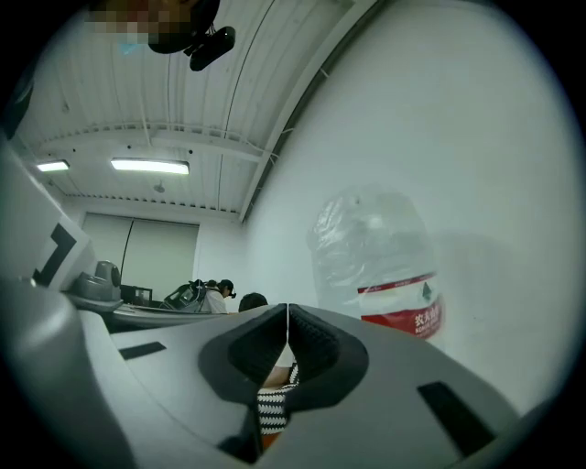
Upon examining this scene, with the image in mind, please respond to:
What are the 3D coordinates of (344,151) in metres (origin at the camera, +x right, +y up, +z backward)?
(0.281, 0.448, -0.642)

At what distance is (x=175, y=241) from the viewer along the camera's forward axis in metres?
2.411

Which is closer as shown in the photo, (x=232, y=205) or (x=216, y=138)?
(x=216, y=138)

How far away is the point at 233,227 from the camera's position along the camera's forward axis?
293.7 centimetres

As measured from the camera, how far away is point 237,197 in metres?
2.541

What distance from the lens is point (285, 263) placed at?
44.25 inches

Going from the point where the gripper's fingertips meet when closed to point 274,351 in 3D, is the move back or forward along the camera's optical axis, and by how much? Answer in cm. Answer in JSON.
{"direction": "back", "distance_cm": 2.5}

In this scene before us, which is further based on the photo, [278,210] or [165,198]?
[165,198]

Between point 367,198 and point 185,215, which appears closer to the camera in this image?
point 367,198

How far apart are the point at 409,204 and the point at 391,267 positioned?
144 millimetres

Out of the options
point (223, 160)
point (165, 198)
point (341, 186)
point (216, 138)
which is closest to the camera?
point (341, 186)

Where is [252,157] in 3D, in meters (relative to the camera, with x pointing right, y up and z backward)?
(-0.493, 0.980, -1.548)

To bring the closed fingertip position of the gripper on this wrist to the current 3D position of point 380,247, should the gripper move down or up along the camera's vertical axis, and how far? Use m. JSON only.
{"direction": "up", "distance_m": 0.034}

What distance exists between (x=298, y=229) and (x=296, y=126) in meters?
1.136

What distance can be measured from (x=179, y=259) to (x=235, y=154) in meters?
2.340

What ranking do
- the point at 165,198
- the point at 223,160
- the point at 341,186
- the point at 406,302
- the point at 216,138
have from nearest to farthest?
the point at 406,302 → the point at 341,186 → the point at 216,138 → the point at 223,160 → the point at 165,198

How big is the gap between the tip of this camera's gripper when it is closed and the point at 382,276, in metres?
0.158

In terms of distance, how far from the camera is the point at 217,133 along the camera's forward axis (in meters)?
1.321

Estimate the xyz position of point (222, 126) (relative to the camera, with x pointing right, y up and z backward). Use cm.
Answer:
(-80.6, 127.4, -126.6)

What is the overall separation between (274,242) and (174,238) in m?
2.539

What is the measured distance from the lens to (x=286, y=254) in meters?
1.125

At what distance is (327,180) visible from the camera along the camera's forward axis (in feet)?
2.484

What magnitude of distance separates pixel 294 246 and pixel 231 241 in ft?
7.224

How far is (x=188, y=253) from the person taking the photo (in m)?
2.452

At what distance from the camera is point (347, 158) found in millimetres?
623

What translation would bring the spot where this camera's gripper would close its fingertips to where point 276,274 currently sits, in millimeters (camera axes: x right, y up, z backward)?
(-141, -310, -1155)

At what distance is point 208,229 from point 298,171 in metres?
2.480
